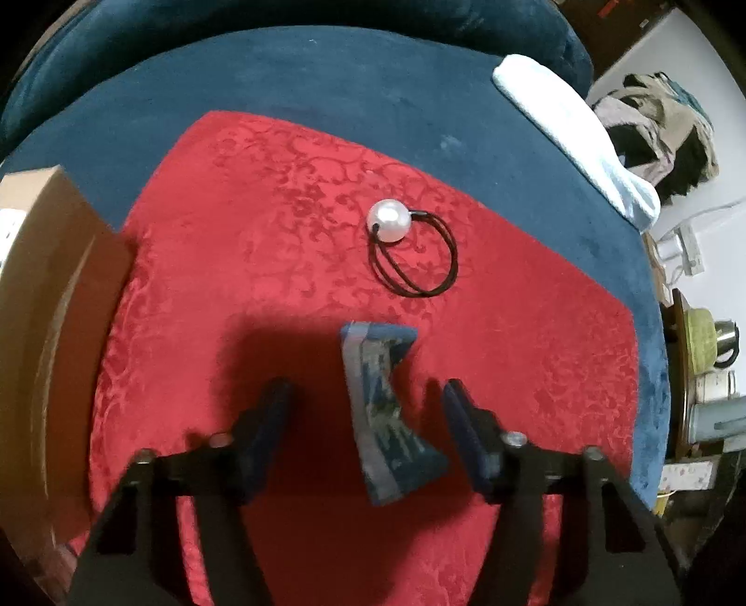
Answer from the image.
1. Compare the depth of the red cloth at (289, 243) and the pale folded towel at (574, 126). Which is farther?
Given the red cloth at (289, 243) and the pale folded towel at (574, 126), the farther one from the lens is the pale folded towel.
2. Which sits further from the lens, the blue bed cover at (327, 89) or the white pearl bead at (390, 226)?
Seen from the camera, of the white pearl bead at (390, 226) and the blue bed cover at (327, 89) the further one is the blue bed cover.
